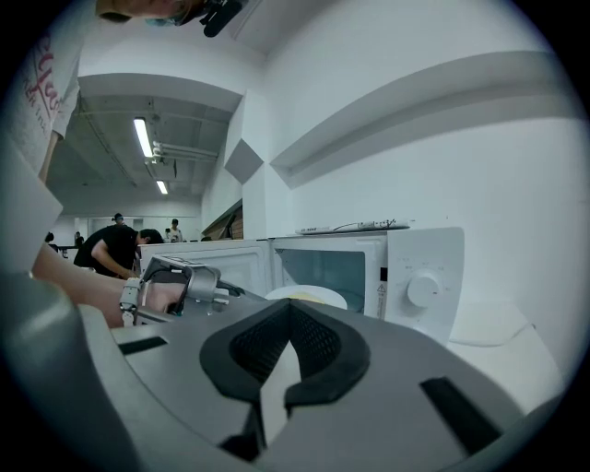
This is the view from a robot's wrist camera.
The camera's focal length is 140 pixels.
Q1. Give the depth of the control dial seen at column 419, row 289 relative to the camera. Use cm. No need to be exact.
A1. 13 cm

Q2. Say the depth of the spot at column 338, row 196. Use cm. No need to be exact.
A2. 64 cm

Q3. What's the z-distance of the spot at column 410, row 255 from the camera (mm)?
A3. 141 mm

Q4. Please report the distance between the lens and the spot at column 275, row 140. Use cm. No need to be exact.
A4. 76 cm

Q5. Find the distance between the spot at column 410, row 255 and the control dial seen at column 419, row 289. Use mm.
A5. 43 mm

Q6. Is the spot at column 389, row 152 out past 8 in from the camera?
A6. yes

